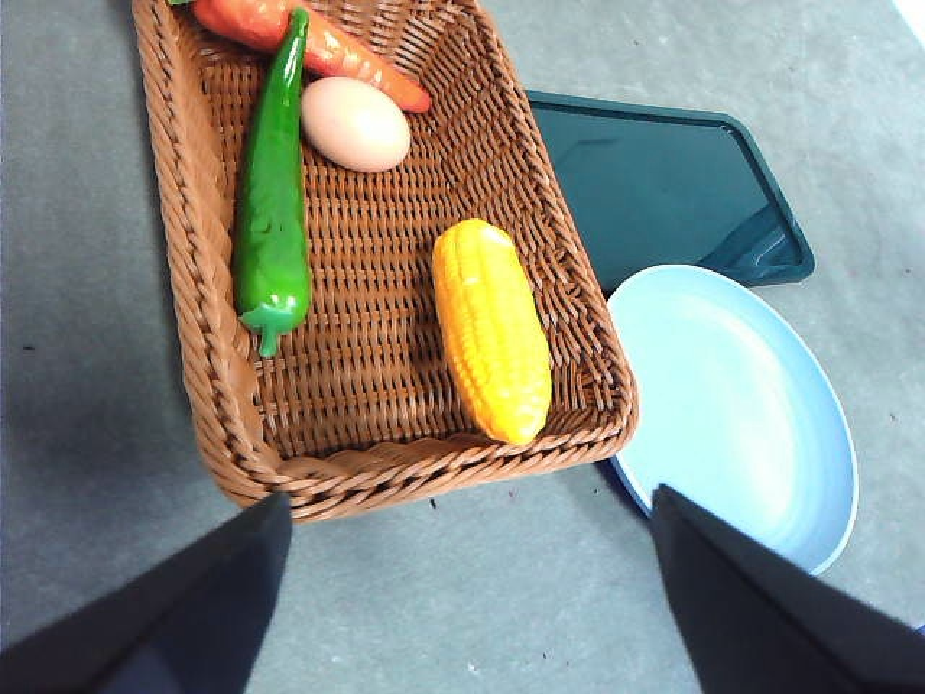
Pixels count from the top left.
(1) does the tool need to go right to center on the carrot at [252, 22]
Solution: No
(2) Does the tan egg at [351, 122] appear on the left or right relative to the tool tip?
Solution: Left
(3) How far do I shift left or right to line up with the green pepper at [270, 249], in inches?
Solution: Left 3.5 inches
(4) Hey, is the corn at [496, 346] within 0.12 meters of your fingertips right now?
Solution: No
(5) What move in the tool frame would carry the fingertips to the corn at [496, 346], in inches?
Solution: Right 0.3 inches, down 1.0 inches, forward 6.0 inches
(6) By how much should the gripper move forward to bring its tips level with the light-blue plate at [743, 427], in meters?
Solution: 0.278 meters
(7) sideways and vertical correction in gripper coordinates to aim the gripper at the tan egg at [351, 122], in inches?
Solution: Left 2.5 inches, up 2.4 inches
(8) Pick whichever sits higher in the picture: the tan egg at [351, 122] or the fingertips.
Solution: The tan egg at [351, 122]
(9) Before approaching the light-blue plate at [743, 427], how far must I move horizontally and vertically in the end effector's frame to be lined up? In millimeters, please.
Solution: Right 174 millimeters, down 128 millimeters
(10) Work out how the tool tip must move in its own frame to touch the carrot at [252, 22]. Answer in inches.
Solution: Left 4.2 inches, up 4.2 inches, forward 9.7 inches
